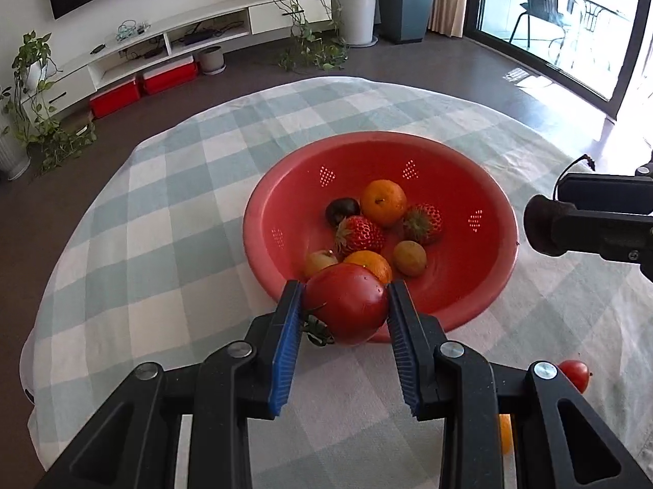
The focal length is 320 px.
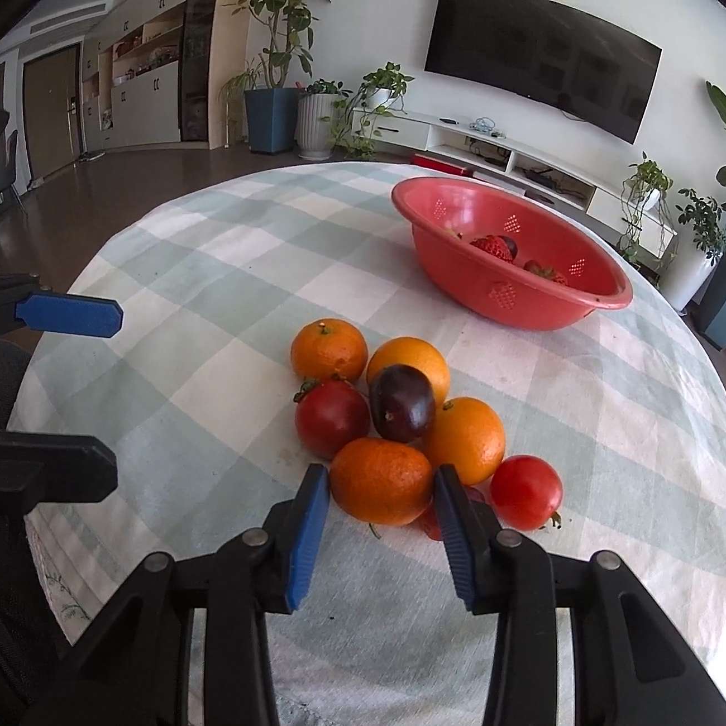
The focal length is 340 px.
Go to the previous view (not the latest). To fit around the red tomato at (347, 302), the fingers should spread 2.9 centimetres.
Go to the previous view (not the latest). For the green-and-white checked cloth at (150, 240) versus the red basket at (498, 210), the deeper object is the green-and-white checked cloth.
